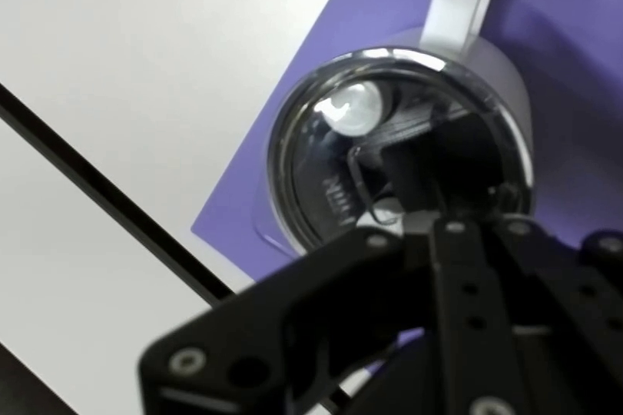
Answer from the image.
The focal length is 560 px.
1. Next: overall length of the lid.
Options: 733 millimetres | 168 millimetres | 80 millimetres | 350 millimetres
80 millimetres
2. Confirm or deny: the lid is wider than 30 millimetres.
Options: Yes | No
Yes
